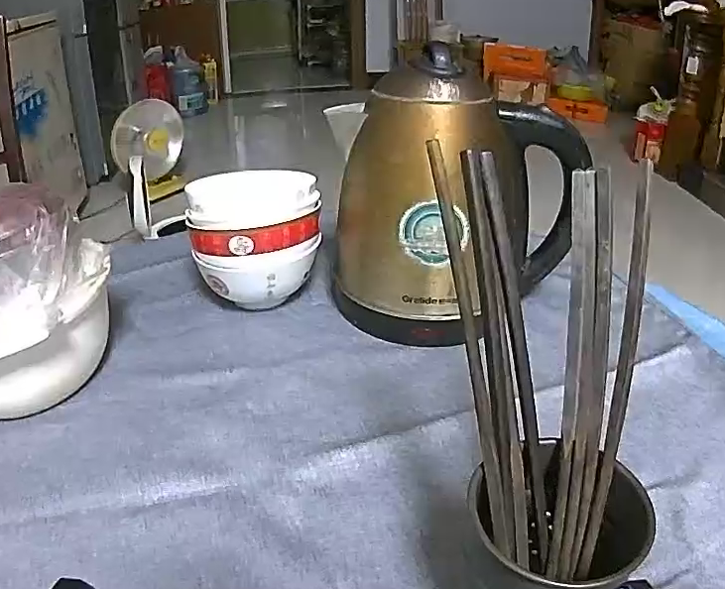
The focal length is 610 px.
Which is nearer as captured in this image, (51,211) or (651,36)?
(51,211)

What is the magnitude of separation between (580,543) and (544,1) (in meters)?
4.969

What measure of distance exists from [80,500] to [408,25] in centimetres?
450.6

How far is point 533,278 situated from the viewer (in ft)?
1.761

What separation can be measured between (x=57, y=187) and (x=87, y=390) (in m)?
1.967

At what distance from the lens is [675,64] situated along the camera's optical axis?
392.2 centimetres

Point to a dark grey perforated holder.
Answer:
(551, 576)

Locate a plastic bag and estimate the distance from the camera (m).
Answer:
[9,328], 0.367 m

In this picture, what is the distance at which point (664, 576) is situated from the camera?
0.982 ft

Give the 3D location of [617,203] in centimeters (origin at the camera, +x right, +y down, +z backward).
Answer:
(114.2, -44.7, -258.1)

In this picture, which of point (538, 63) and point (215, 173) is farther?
point (538, 63)

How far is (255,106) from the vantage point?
4.155m

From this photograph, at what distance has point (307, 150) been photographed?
3212 millimetres

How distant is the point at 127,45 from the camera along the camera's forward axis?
125.48 inches

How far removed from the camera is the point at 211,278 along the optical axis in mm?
515

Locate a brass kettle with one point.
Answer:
[430, 209]

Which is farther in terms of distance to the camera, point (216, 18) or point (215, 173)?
point (216, 18)

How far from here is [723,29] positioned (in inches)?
97.13

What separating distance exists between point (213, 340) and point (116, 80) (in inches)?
117.05

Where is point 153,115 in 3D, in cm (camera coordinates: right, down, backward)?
(-86.1, -78.2, -239.4)
